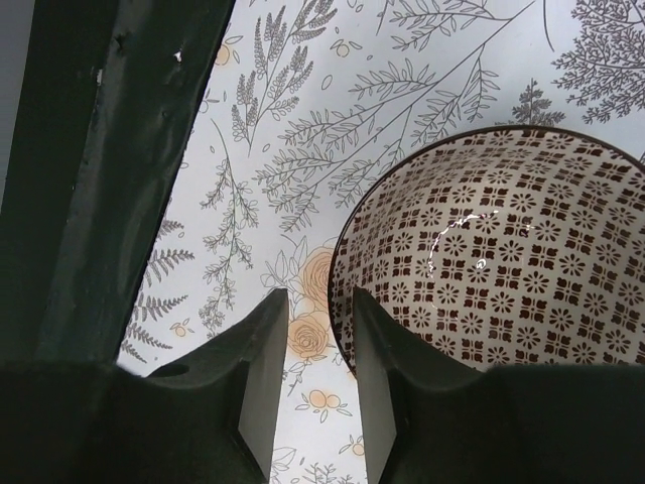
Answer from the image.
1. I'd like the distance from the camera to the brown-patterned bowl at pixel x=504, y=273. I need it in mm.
Roughly 166 millimetres.
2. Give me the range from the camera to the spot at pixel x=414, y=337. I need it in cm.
About 9.6 centimetres.
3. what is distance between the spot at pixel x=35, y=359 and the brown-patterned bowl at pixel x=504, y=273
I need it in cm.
That's roughly 35.6 centimetres.
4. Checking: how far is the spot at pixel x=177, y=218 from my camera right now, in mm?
About 246 millimetres from the camera.
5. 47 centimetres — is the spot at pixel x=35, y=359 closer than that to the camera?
yes
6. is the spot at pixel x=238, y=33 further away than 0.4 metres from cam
no
